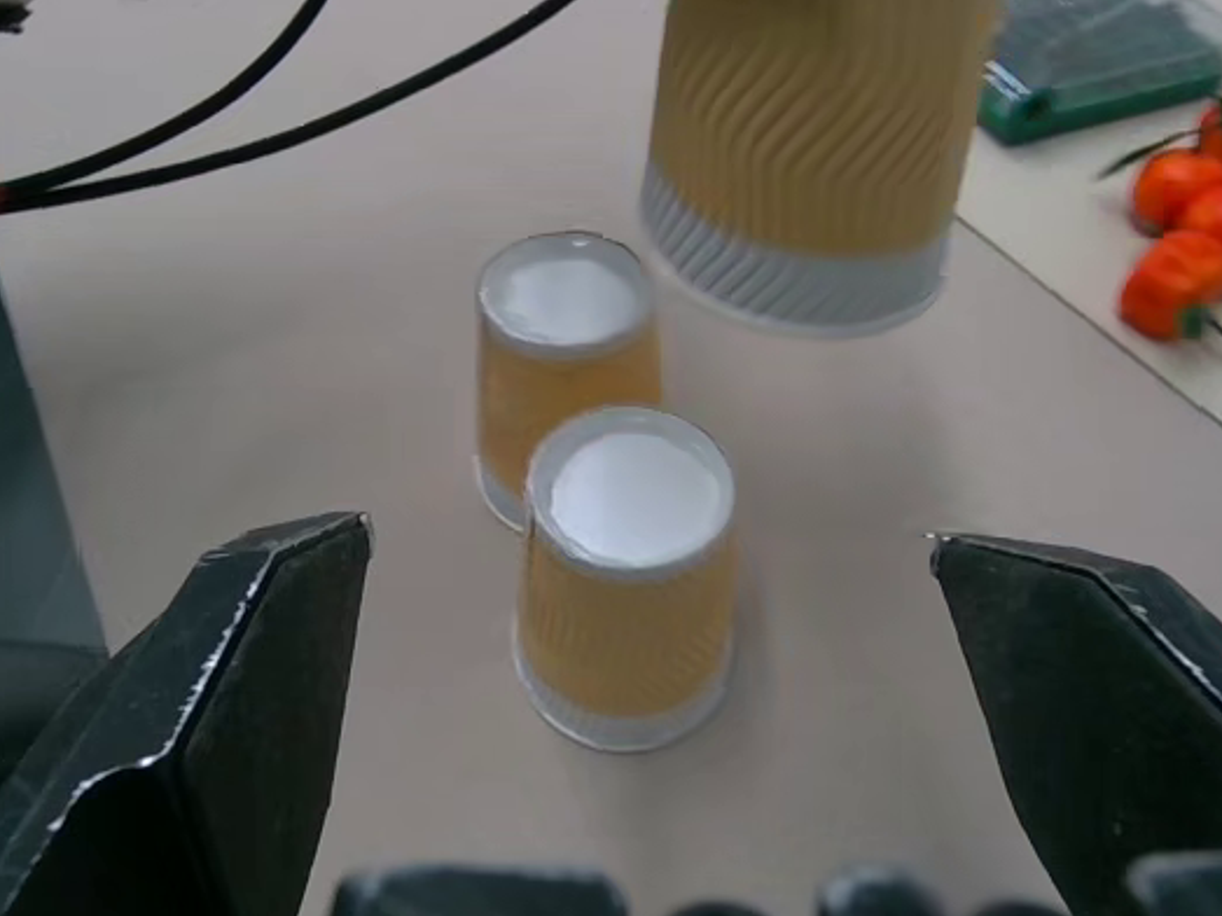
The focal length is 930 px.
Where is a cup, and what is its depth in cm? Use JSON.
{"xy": [632, 552], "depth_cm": 20.1}
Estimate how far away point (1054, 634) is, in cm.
7.9
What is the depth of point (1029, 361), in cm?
36.9
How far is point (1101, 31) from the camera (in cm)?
46.6
